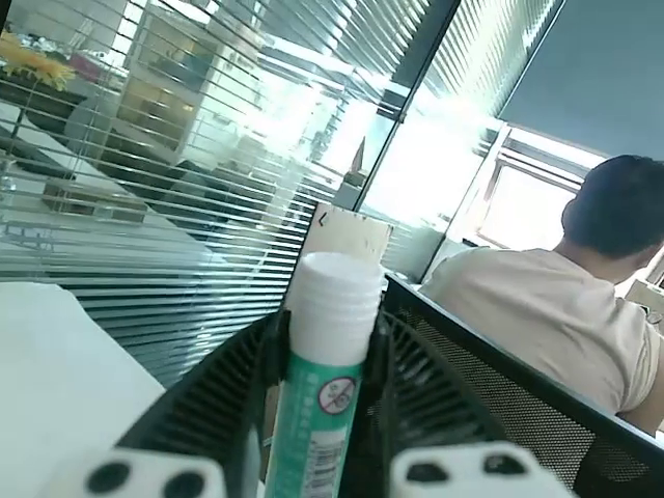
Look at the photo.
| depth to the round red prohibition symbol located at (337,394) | 12.6 centimeters |
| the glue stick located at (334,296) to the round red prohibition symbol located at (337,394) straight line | 2.8 centimeters |
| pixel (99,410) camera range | 48.0 centimeters |
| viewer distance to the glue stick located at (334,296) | 12.0 centimeters |
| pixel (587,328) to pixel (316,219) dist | 56.8 centimeters |
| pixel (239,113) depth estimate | 83.5 centimeters |
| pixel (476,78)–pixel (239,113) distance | 86.2 centimeters |
